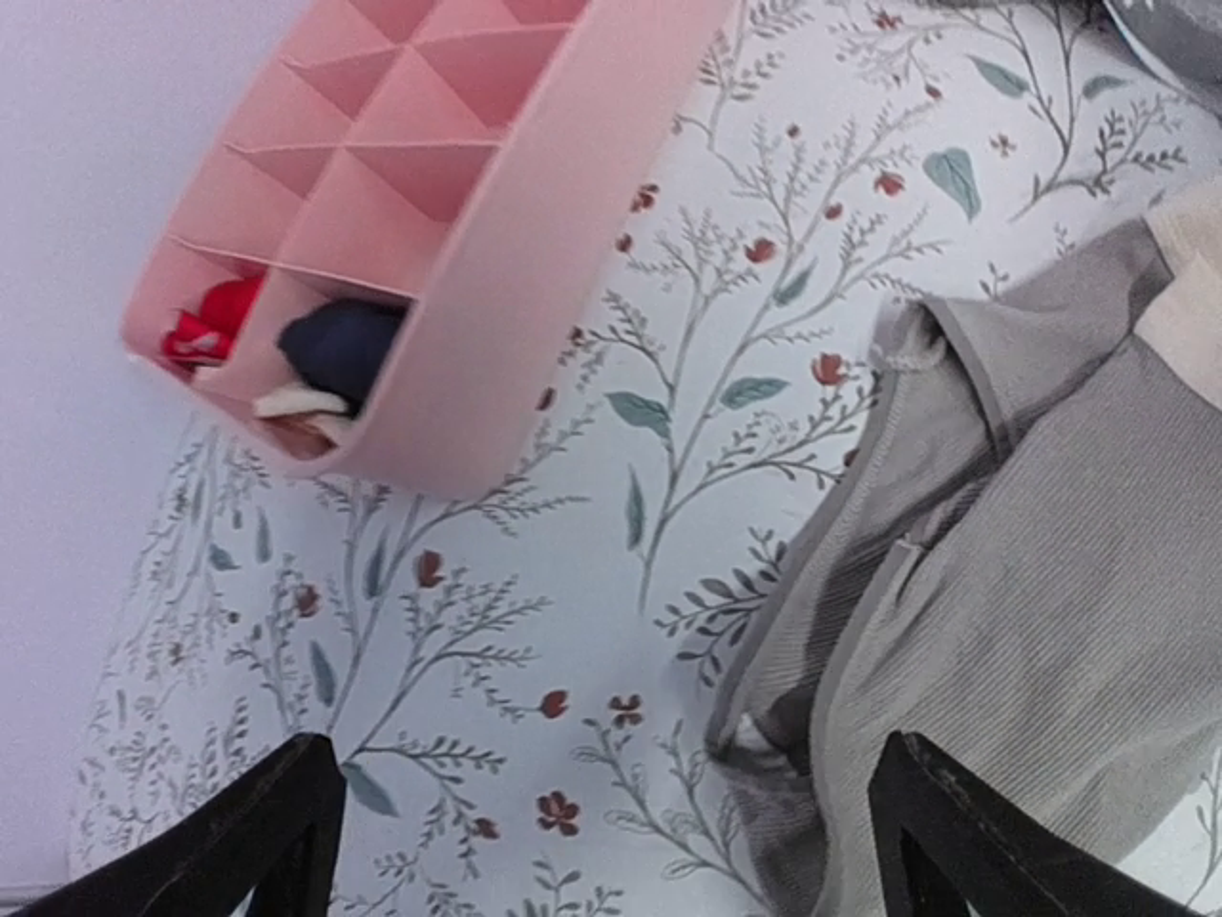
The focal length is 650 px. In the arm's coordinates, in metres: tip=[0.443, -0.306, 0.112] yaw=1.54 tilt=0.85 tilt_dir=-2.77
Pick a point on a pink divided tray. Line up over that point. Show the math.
Pink divided tray: at (443, 153)
Where the gripper would land: (744, 719)
Gap right in the image: about -0.081 m
Gap up in the image: about 0.191 m
Image right, in the arm's axes = (cos(yaw), sin(yaw)) = (cos(1.54), sin(1.54)) = (0.031, 1.000)
Image up, in the arm's axes = (-sin(yaw), cos(yaw)) = (-1.000, 0.031)
Move = gap right * image right + gap up * image up = -0.081 * (0.031, 1.000) + 0.191 * (-1.000, 0.031) = (-0.194, -0.075) m
Goal = tip + move = (0.443, -0.306) + (-0.194, -0.075) = (0.249, -0.381) m
Distance to move = sqrt((-0.194)^2 + (-0.075)^2) = 0.208 m
Lined up already (within 0.02 m)? 0.208 >= 0.02, so no
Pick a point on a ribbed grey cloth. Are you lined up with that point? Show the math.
Ribbed grey cloth: at (965, 602)
Where the gripper would land: (744, 719)
Gap right in the image: about 0.067 m
Gap up in the image: about 0.030 m
Image right, in the arm's axes = (cos(yaw), sin(yaw)) = (cos(1.54), sin(1.54)) = (0.031, 1.000)
Image up, in the arm's axes = (-sin(yaw), cos(yaw)) = (-1.000, 0.031)
Move = gap right * image right + gap up * image up = 0.067 * (0.031, 1.000) + 0.030 * (-1.000, 0.031) = (-0.028, 0.068) m
Goal = tip + move = (0.443, -0.306) + (-0.028, 0.068) = (0.415, -0.238) m
Distance to move = sqrt((-0.028)^2 + 0.068^2) = 0.074 m
Lined up (within 0.02 m)? 0.074 >= 0.02, so no
